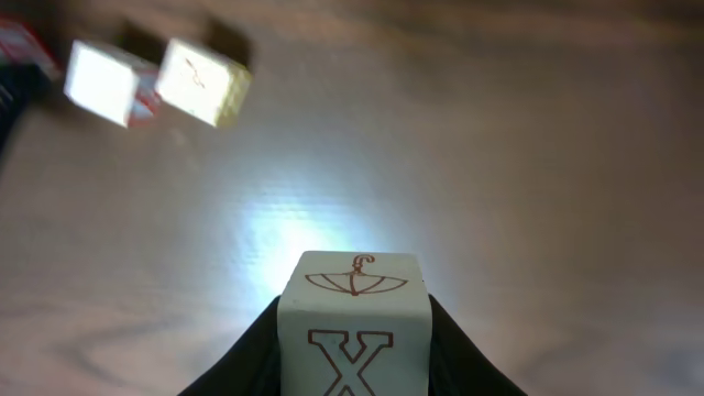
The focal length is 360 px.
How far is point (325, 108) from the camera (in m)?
0.205
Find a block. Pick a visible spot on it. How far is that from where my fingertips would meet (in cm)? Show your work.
Where the fingertips would meet: pixel (347, 327), depth ≈ 9.5 cm
Block: pixel (204, 80), depth ≈ 17.8 cm
Ahead = object depth − fingertip depth = 17.8 − 9.5 = 8.3 cm
Right of the fingertips ≈ -7.2 cm
Down from the fingertips ≈ -9.3 cm
Total distance = √(ahead² + right² + down²) = √(8.3² + (-7.2)² + (-9.3)²) = 14.4 cm
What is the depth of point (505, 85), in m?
0.197
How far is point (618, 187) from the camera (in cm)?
20.9
